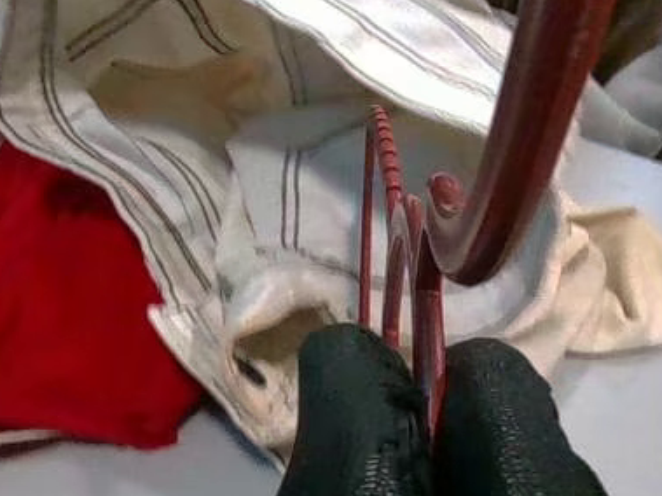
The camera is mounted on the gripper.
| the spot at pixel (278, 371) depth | 11.0 in |
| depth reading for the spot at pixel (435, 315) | 3.6 in |
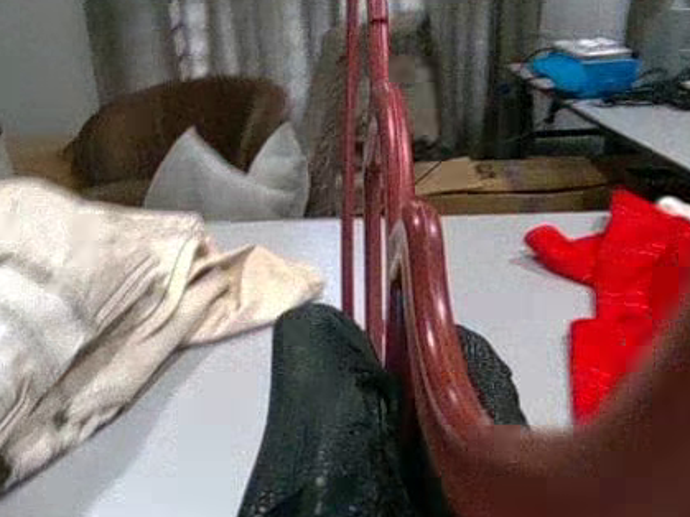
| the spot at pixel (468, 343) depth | 3.2 in |
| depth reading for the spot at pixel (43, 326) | 14.0 in |
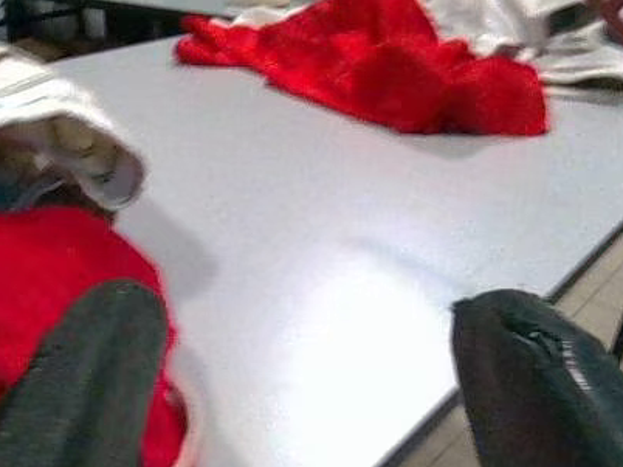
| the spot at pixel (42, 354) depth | 2.9 in |
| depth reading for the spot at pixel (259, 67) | 30.4 in |
